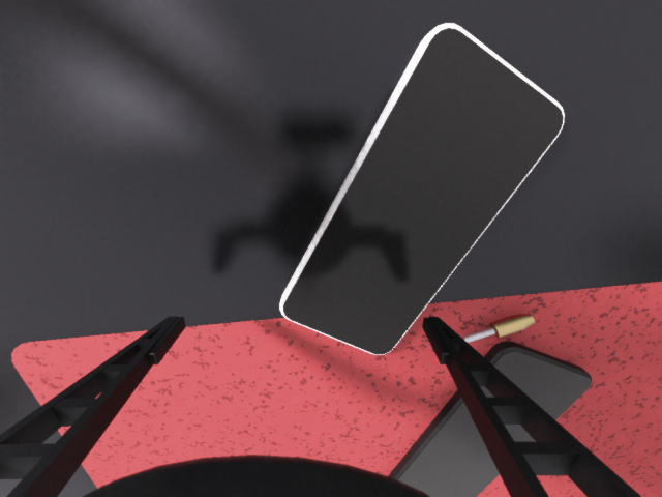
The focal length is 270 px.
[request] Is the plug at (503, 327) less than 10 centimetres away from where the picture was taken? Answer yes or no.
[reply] no
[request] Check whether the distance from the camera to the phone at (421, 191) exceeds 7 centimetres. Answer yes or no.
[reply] yes
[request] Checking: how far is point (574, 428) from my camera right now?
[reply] 20.2 centimetres
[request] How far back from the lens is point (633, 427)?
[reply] 20.4 centimetres
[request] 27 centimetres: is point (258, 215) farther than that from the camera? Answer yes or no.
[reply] no
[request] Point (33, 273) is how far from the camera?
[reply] 13.8 centimetres
